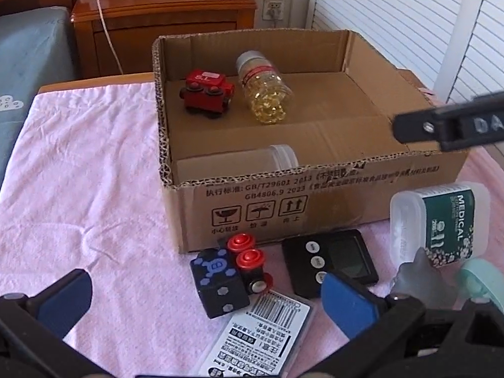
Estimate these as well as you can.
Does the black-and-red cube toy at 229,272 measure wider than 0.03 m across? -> yes
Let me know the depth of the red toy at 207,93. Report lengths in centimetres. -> about 36.9 cm
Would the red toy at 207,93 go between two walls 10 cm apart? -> yes
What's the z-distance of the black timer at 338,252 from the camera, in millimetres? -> about 279 mm
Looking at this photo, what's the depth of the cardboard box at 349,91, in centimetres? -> about 43.2 cm
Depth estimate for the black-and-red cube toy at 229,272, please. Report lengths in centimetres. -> about 23.3 cm
